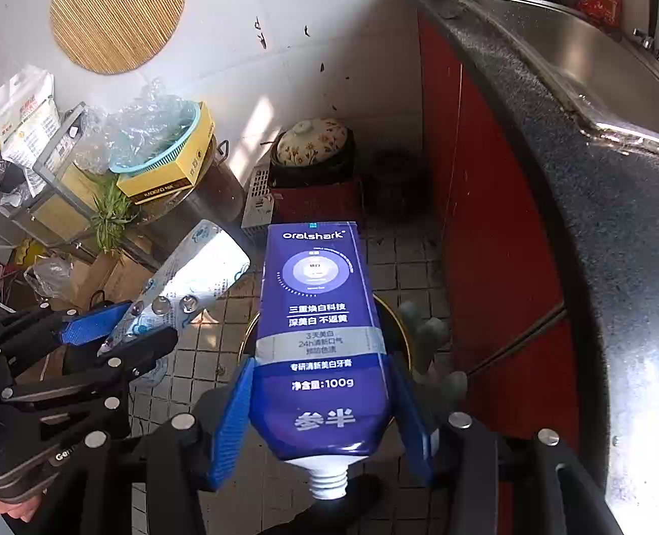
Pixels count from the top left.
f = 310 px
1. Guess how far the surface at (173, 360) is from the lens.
About 1.007 metres.
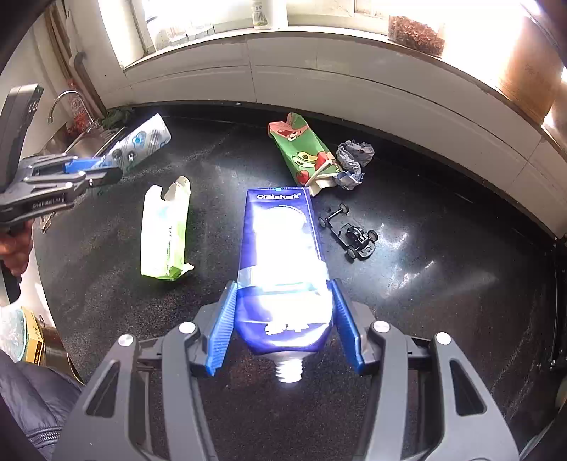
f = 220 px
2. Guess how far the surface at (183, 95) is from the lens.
About 0.376 metres.
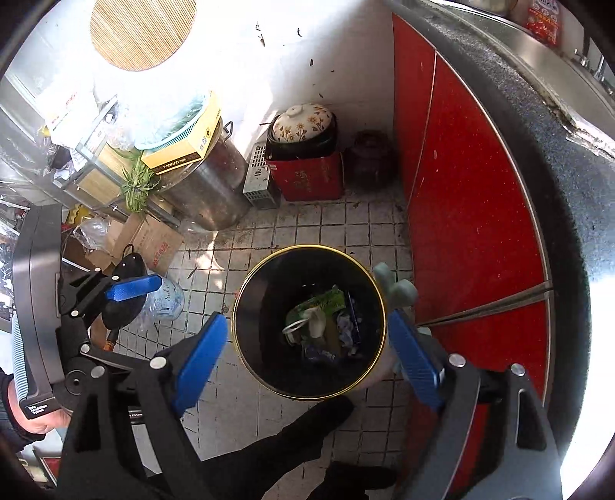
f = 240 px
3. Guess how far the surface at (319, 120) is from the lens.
About 0.719 metres.
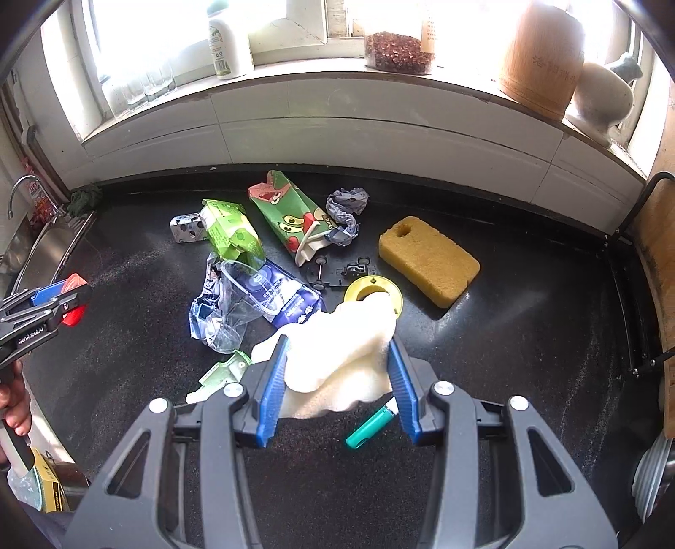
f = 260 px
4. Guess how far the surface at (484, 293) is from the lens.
About 0.261 metres.
